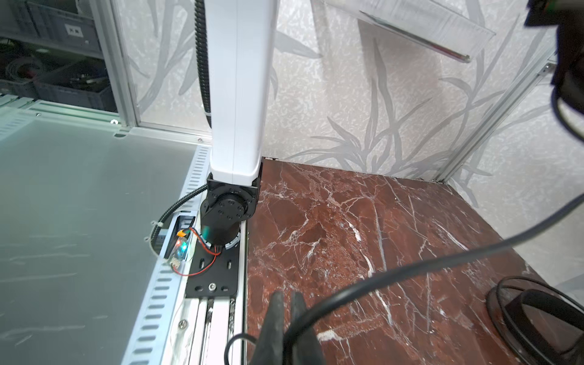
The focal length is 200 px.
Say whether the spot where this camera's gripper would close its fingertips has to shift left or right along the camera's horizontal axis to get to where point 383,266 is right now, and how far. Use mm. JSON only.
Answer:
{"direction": "right", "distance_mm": 196}

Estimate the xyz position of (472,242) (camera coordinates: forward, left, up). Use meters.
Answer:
(0.527, -0.482, -0.140)

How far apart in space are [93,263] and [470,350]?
58.4 cm

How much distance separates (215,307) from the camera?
28.5cm

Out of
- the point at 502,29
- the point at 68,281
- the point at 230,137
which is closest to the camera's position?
the point at 230,137

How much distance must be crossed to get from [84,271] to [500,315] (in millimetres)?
702

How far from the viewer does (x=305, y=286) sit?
33.7cm

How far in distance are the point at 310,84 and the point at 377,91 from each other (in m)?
0.193

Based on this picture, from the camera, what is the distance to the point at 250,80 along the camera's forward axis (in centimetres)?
16.9

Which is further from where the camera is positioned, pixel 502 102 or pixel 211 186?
pixel 502 102

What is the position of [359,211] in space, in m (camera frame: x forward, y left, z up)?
(0.504, -0.184, -0.064)

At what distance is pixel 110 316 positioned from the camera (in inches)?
9.84

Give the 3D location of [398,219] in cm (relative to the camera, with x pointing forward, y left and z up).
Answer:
(51.8, -28.8, -8.4)

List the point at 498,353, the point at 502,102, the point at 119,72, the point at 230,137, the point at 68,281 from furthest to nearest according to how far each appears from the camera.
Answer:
the point at 502,102 → the point at 119,72 → the point at 498,353 → the point at 68,281 → the point at 230,137

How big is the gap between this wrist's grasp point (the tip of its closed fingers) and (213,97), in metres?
0.161

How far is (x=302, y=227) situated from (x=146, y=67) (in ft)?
1.594

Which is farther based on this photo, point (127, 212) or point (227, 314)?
point (127, 212)

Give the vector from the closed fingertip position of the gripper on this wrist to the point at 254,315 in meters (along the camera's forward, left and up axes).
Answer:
(0.196, 0.041, -0.123)

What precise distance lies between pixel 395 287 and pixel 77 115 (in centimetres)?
78.8

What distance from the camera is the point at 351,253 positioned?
1.338ft

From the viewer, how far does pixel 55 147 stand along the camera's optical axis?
413 millimetres

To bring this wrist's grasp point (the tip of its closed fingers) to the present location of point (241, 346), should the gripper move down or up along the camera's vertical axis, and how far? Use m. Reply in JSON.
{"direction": "down", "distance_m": 0.143}

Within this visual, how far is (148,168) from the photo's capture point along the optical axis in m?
0.433

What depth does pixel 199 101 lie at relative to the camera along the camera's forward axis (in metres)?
0.531

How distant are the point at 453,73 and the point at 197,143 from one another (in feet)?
2.326

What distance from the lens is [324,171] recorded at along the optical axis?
1.939 ft

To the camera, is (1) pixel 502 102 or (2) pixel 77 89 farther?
(2) pixel 77 89
